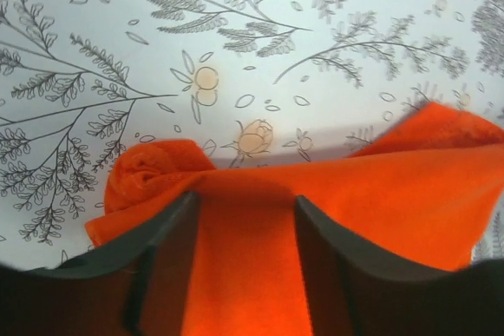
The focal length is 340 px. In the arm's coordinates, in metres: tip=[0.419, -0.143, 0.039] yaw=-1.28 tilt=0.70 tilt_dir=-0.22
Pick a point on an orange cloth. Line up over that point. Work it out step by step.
Orange cloth: pixel (420, 192)
Spot straight below the gripper: (243, 201)
Error right in the picture ≈ 0.095 m
Error up in the picture ≈ -0.006 m (measured in the arm's xy plane; from this camera angle, the point appears above the landing spot)
Picture right, in the arm's axes = (cos(yaw), sin(yaw)) = (cos(-1.28), sin(-1.28)) = (0.287, -0.958)
Picture up, in the arm's axes = (-sin(yaw), cos(yaw)) = (0.958, 0.287)
Move = error right × picture right + error up × picture up = 0.095 × (0.287, -0.958) + (-0.006) × (0.958, 0.287) = (0.022, -0.093) m
New position = tip + move = (0.419, -0.143) + (0.022, -0.093) = (0.441, -0.236) m
Length of the move = √(0.022² + (-0.093)²) = 0.096 m
Lined up to begin with (within 0.02 m)? 0.096 ≥ 0.02, so no
